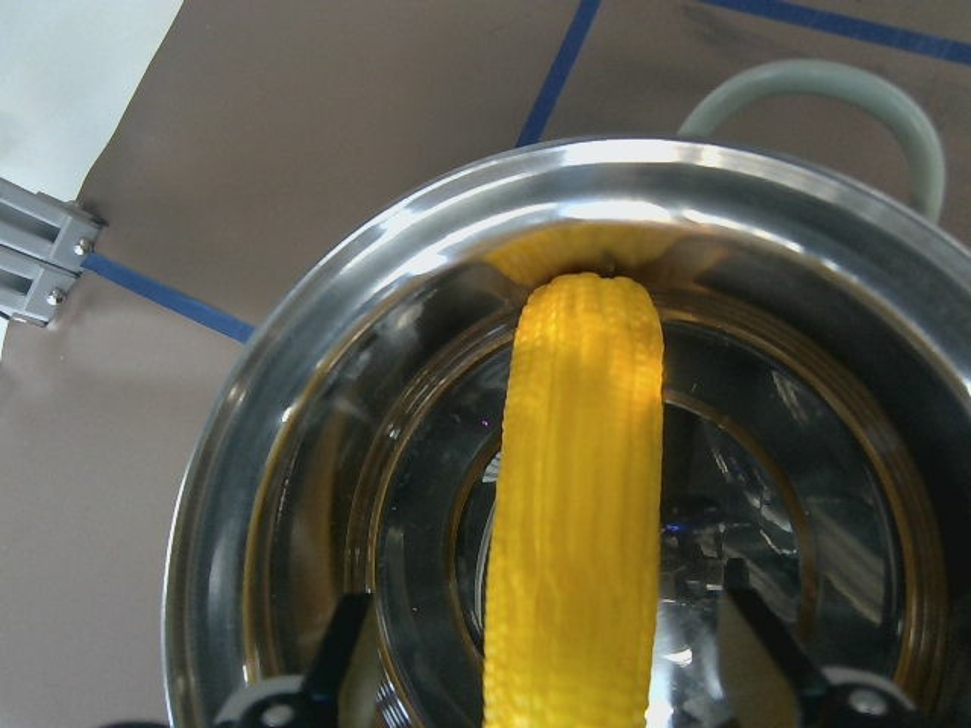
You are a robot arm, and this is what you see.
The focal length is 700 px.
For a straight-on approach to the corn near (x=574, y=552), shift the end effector 10 mm to the right and 5 mm up.
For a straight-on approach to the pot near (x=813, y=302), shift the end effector 79 mm to the right and 71 mm up.
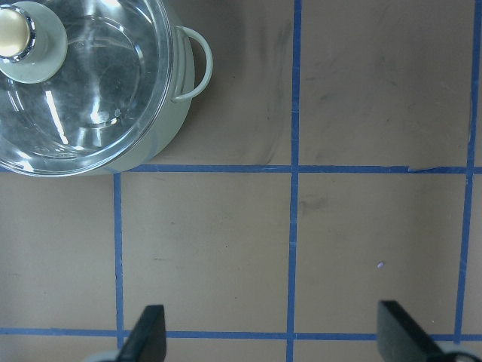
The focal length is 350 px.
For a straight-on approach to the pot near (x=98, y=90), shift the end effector 156 mm to the left and 130 mm up.
